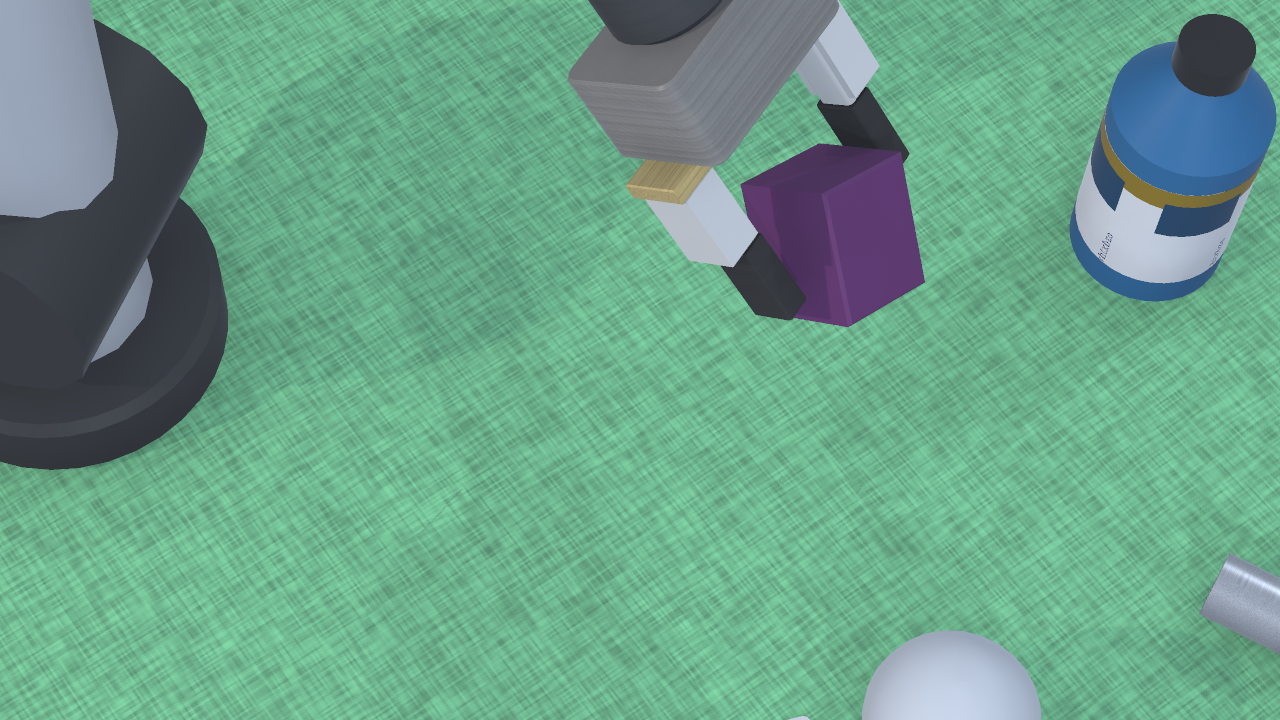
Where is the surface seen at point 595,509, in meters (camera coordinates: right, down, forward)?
(-0.018, 0.060, 1.049)

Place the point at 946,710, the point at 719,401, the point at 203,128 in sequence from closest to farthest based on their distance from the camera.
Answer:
the point at 946,710, the point at 203,128, the point at 719,401

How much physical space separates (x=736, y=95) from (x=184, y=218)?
0.383 m

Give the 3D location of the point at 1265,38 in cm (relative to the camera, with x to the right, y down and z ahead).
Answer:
(28.2, -14.5, 117.7)

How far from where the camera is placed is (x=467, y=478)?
105.4 centimetres

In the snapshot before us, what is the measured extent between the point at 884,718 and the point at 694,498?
0.464 ft

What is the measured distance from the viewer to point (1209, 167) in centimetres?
102.2

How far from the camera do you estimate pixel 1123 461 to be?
106.8 centimetres

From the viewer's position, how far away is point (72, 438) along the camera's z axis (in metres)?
1.025

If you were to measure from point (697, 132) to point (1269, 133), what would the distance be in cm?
36.9

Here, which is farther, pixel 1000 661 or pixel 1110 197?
pixel 1110 197

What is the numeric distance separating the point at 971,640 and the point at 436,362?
25.9 centimetres

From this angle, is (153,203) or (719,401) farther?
(719,401)

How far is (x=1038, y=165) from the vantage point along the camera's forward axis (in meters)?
1.139

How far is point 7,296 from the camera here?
0.942 meters

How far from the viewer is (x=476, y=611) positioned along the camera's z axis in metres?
1.025

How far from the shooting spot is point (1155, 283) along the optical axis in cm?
109.4

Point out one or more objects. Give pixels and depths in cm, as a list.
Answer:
- block [839, 229]: 79.7 cm
